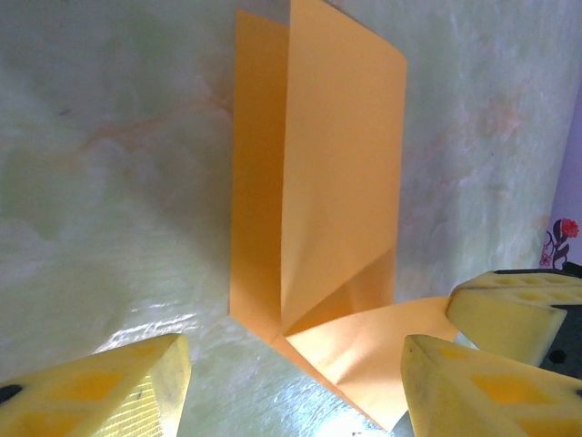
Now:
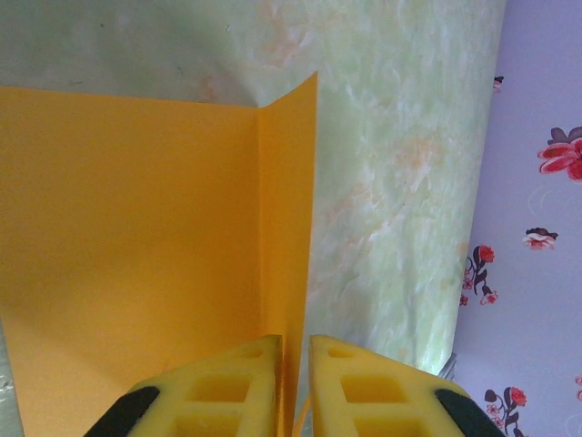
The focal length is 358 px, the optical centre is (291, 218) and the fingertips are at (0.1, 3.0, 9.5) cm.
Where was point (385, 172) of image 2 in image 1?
[478, 115]
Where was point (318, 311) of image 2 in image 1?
[410, 247]
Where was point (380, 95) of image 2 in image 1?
[480, 31]
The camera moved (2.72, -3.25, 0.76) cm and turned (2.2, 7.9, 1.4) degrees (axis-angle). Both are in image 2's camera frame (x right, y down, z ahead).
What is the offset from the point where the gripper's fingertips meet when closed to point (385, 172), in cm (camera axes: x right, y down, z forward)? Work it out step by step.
Same point in image 1: (478, 115)
Lens distortion: small
Without the rotation = (478, 115) rotated by (-2.2, -7.9, -1.4) degrees = (415, 132)
Disparity in y = 132 − 172 = -40 px
Pixels from centre = 132 − 218 = -86 px
Depth = (focal length × move down − pixels from centre × move ahead) ÷ disparity = (358 × (-3.25) − (-86) × 0.76) ÷ (-40) = (-1163.5 − (-65.36)) ÷ (-40) = -1098.14 ÷ (-40) = 27.5 cm
Right of the camera = (x − centre x) × depth ÷ focal length = (385 − 291) × 27.5 ÷ 358 = 7.2 cm
Down from the camera = (y − centre y) × depth ÷ focal length = (172 − 218) × 27.5 ÷ 358 = -3.5 cm
Offset = (right, down, depth) − fingertips = (7.2, -3.5, 27.5) − (0.1, 3.0, 9.5) = (7.1, -6.5, 18.0) cm
Would the fingertips close on that exact spot? no
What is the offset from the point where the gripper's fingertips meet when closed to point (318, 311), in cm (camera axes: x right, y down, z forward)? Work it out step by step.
Same point in image 1: (410, 247)
Lens distortion: small
Without the rotation = (410, 247) rotated by (-2.2, -7.9, -1.4) degrees = (358, 257)
Disparity in y = 257 − 311 = -54 px
Pixels from centre = 257 − 218 = 39 px
Depth = (focal length × move down − pixels from centre × move ahead) ÷ disparity = (358 × (-3.25) − 39 × 0.76) ÷ (-54) = (-1163.5 − 29.64) ÷ (-54) = -1193.14 ÷ (-54) = 22.1 cm
Right of the camera = (x − centre x) × depth ÷ focal length = (318 − 291) × 22.1 ÷ 358 = 1.7 cm
Down from the camera = (y − centre y) × depth ÷ focal length = (311 − 218) × 22.1 ÷ 358 = 5.7 cm
Offset = (right, down, depth) − fingertips = (1.7, 5.7, 22.1) − (0.1, 3.0, 9.5) = (1.6, 2.7, 12.6) cm
Would the fingertips close on that exact spot? no
